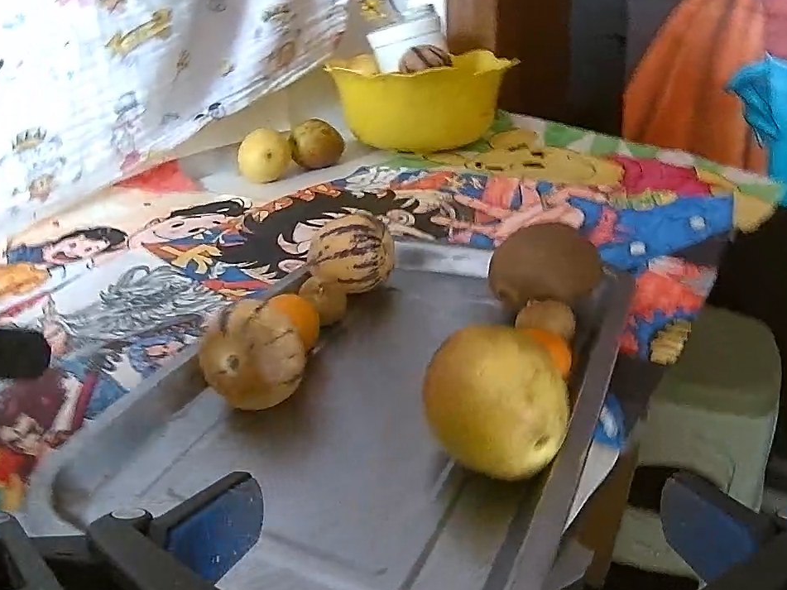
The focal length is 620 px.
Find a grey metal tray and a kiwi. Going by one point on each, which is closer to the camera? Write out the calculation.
Grey metal tray: at (382, 544), depth ~ 20.5 cm
Kiwi: at (548, 261), depth ~ 31.8 cm
Comparison: 20.5 < 31.8
Answer: grey metal tray
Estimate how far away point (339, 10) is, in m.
0.641
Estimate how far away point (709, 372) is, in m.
0.757
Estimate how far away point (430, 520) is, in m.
0.214
